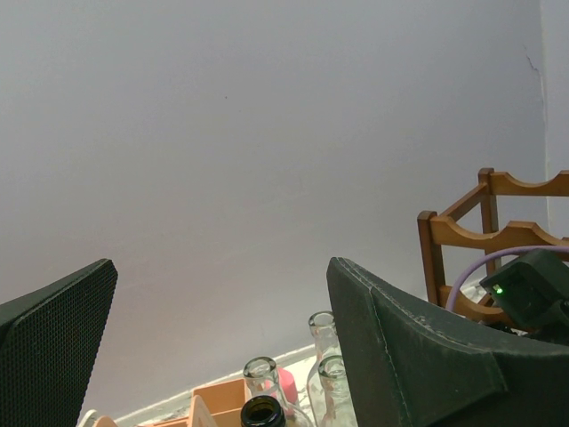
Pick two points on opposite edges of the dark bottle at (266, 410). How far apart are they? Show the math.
Real size ≈ 2.6 cm
Opposite edges: (241, 410), (283, 410)
Size in pixels = 283 − 241 = 42 px
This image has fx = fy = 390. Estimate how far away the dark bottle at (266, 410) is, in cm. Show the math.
Distance from the camera = focal length × real size / size in pixels = 390 × 2.6 / 42 = 24.1 cm
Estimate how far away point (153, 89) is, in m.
0.587
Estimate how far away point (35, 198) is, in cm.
58.8
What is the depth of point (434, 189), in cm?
74.1
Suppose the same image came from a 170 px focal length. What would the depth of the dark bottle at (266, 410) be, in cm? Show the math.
Distance from the camera = focal length × real size / size in pixels = 170 × 2.6 / 42 = 10.5 cm
